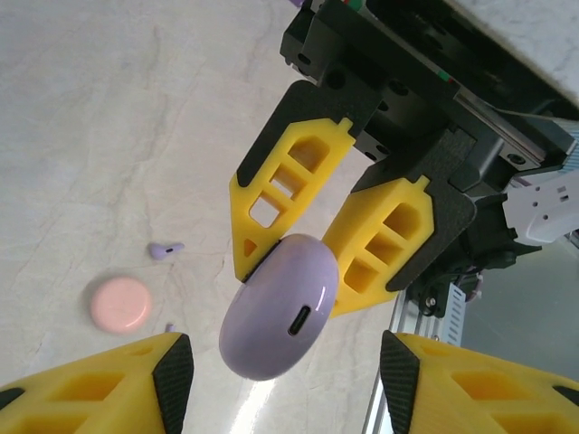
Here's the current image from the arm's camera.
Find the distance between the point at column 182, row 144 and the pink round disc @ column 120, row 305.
Close to 19.0cm.
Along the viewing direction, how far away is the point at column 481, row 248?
Roughly 44.3cm.
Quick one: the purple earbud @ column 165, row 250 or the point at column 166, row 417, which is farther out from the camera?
The purple earbud @ column 165, row 250 is further away.
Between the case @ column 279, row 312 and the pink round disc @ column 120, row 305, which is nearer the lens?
Going with the case.
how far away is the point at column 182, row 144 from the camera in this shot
I'd estimate 40.4cm.
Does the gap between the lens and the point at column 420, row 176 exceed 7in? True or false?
False.
